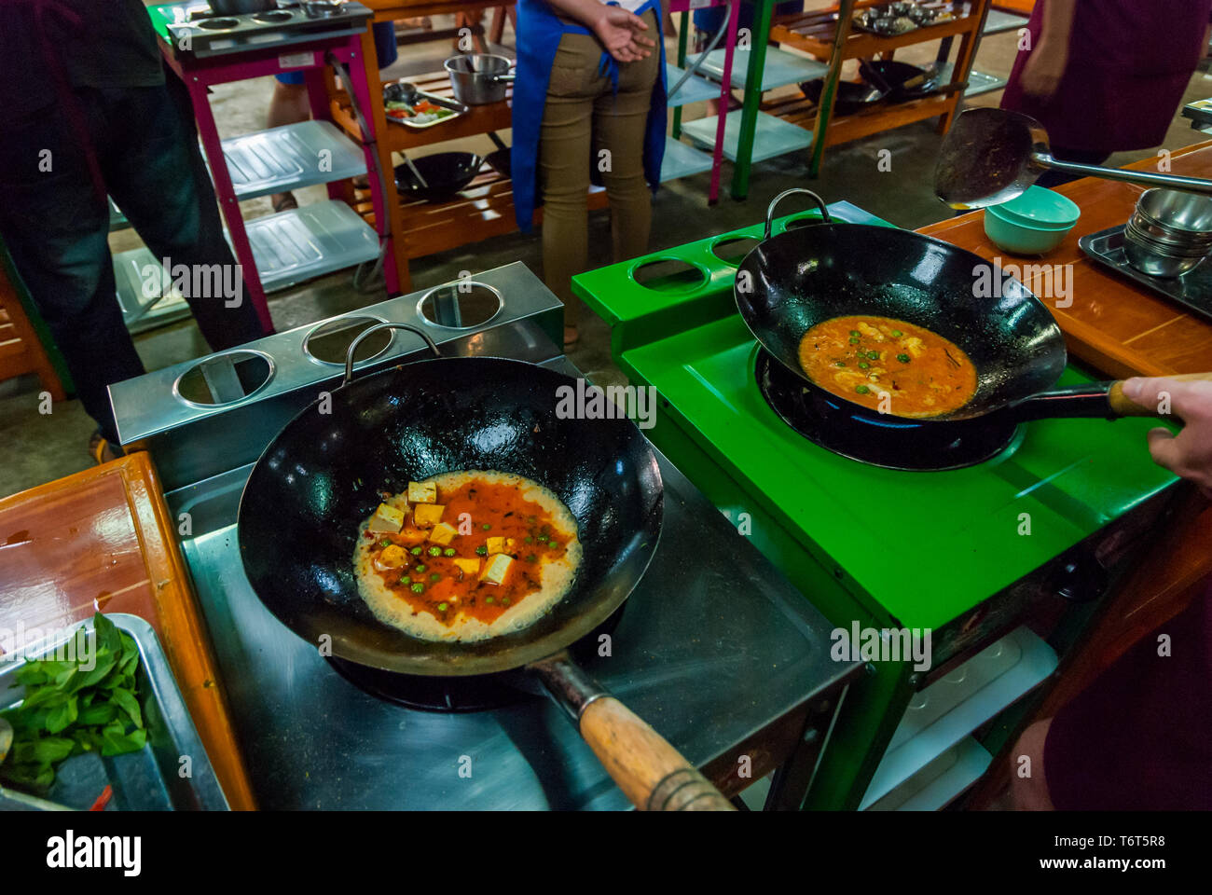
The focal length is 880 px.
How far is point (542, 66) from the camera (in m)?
1.502
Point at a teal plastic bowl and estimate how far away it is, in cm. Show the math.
Location: (1031, 222)
Edge pixels: (985, 232), (1080, 211)
Span in the image = sqrt((1080 - 985)**2 + (232 - 211)**2) = 97 px
Actual span ~ 12.2 cm
Depth = focal length * actual span / span in the image = 880 * 12.2 / 97 = 110.7 cm
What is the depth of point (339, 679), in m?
0.708
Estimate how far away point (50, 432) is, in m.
1.640
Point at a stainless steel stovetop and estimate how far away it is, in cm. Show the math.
Location: (514, 750)
Edge pixels: (126, 440), (823, 732)
Span in the image = sqrt((823 - 126)**2 + (732 - 440)**2) = 756 px
Actual span ~ 61.9 cm
Depth = focal length * actual span / span in the image = 880 * 61.9 / 756 = 72.1 cm
